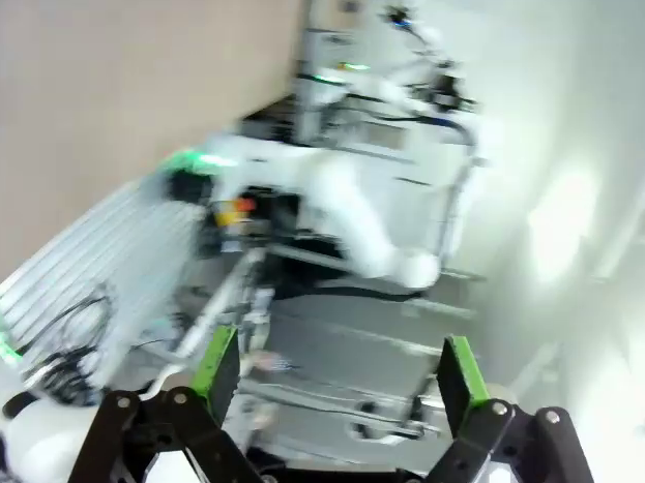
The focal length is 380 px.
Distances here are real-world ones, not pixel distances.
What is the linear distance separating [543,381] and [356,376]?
5.135ft

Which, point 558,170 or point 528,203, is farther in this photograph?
point 528,203

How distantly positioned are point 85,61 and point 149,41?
12.6 centimetres

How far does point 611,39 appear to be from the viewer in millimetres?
2041

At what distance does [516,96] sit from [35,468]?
3513 millimetres

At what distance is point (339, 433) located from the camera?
2.591 m

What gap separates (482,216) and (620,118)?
5.524 ft

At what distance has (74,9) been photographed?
28.9 centimetres

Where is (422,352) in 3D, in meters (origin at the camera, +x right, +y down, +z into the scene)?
(0.929, 1.020, 3.276)

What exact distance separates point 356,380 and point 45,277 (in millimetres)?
2892

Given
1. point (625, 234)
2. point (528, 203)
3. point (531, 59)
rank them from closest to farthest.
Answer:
point (625, 234) → point (531, 59) → point (528, 203)

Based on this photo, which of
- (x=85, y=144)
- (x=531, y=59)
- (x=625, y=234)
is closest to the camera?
(x=85, y=144)

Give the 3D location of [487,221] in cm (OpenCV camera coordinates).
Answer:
(161.3, -19.7, 343.5)

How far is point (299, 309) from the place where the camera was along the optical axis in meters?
3.499

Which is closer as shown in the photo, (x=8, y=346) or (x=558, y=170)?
(x=8, y=346)

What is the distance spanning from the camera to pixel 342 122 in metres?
2.144

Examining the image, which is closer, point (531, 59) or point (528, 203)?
point (531, 59)

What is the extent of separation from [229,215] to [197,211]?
100 mm

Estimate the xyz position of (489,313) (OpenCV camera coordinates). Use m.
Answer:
(1.626, 0.702, 3.364)

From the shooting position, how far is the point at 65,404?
55.7 cm

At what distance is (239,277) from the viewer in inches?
47.72

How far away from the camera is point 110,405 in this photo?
0.087m

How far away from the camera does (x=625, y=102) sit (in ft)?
6.463
